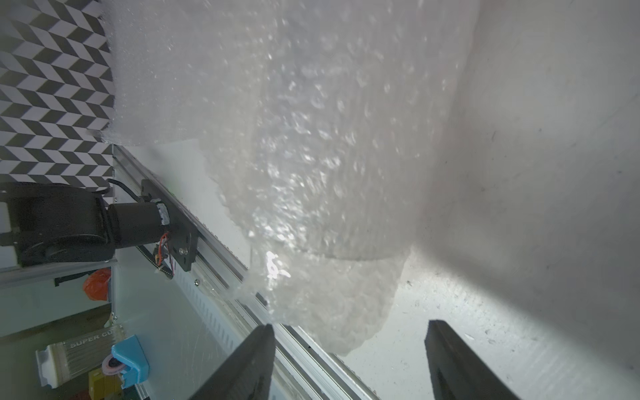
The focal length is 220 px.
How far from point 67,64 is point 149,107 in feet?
0.745

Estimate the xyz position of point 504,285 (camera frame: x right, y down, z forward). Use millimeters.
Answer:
(97, 41, 124)

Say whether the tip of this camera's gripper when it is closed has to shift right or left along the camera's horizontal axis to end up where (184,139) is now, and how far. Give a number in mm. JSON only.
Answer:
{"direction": "left", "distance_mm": 195}

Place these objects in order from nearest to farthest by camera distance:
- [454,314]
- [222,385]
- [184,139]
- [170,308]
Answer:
[222,385]
[454,314]
[184,139]
[170,308]

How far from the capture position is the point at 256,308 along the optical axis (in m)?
0.256

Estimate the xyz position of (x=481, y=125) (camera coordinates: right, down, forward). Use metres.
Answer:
(0.082, -0.040, 0.120)

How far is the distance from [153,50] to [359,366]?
1.465 feet

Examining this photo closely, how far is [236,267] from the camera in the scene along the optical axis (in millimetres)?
269

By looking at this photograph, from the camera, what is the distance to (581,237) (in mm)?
105

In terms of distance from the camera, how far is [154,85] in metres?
0.325

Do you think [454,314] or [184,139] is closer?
[454,314]

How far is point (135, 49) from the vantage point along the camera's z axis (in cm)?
35.0

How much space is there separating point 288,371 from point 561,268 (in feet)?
0.790

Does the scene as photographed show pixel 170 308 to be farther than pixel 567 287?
Yes

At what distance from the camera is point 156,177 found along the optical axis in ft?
1.183

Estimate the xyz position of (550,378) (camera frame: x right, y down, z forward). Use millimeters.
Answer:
(116, 84, 116)

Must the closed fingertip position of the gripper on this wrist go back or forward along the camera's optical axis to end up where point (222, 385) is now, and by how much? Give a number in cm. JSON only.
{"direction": "back", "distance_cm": 3.4}

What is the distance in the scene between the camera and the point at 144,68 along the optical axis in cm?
33.9

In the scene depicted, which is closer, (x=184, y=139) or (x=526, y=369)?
(x=526, y=369)

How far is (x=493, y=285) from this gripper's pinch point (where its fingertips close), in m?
0.098

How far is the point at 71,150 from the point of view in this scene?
44.9 cm

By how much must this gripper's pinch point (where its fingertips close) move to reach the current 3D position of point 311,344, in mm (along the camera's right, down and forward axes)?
(-17, 72, 118)

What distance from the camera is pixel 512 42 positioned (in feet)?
0.360

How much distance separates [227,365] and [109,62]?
2.012ft

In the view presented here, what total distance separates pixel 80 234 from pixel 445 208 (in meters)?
0.368

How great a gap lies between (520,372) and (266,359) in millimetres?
138

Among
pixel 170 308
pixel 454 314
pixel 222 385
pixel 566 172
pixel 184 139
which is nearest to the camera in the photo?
pixel 222 385
